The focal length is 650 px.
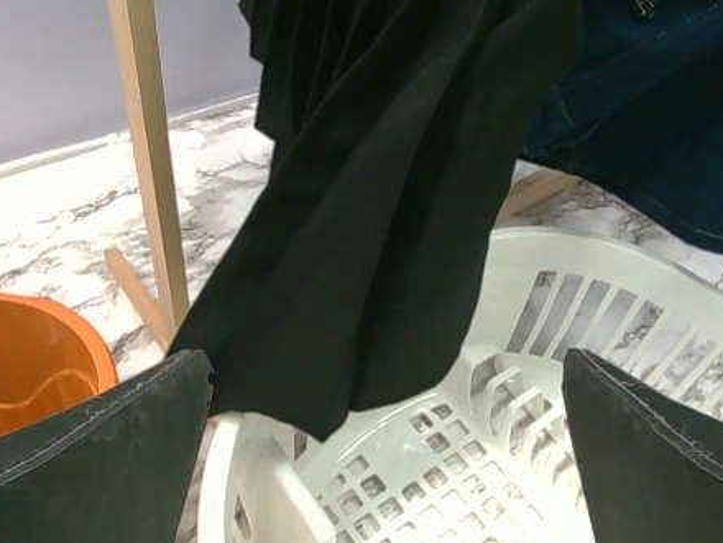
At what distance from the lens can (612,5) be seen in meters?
0.396

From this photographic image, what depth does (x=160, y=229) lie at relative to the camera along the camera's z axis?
391 mm

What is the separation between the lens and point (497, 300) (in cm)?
49.7

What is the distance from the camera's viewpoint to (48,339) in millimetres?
369

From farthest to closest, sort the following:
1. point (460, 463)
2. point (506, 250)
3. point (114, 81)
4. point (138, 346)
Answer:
1. point (114, 81)
2. point (138, 346)
3. point (460, 463)
4. point (506, 250)

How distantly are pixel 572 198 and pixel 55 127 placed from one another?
22.63 inches

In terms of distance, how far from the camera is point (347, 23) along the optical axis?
324mm

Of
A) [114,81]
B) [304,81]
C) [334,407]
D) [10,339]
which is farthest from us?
[114,81]

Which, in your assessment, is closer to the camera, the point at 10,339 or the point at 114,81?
the point at 10,339

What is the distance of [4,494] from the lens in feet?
0.259

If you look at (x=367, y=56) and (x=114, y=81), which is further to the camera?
(x=114, y=81)

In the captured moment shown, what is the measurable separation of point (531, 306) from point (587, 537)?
181 mm

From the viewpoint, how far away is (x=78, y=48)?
0.645 meters

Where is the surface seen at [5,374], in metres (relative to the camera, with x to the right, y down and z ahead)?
(-0.213, 0.062, 0.400)

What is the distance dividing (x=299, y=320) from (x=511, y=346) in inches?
11.98

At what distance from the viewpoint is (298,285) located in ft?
0.908

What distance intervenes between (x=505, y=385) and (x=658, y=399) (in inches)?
17.31

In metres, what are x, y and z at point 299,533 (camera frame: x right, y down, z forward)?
(-0.035, 0.151, 0.370)

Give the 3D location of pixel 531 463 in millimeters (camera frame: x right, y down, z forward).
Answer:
(136, 153, 501)

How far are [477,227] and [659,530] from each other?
7.47 inches

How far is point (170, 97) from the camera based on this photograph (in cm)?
74.6

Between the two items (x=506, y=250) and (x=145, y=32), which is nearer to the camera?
(x=145, y=32)

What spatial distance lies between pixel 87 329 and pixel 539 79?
10.28 inches
